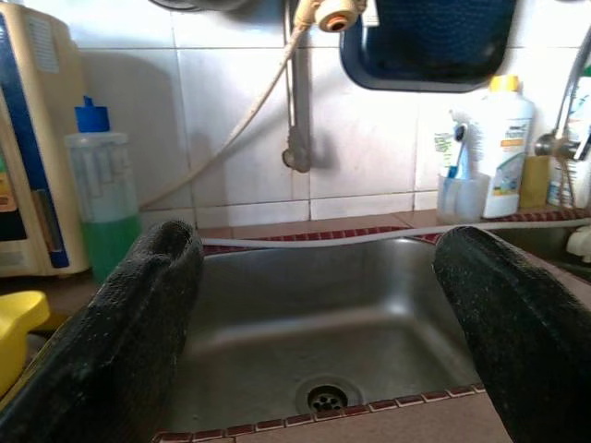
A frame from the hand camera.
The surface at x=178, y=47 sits 514mm from the camera.
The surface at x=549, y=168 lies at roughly 648mm from the camera.
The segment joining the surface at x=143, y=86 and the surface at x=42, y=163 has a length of 210mm.
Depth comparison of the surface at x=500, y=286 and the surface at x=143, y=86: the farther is the surface at x=143, y=86.
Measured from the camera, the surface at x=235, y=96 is 545mm away.
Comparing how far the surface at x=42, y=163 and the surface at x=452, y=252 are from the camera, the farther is the surface at x=42, y=163.
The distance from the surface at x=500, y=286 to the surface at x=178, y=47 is 550mm.
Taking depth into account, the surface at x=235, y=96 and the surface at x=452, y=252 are 509mm apart.
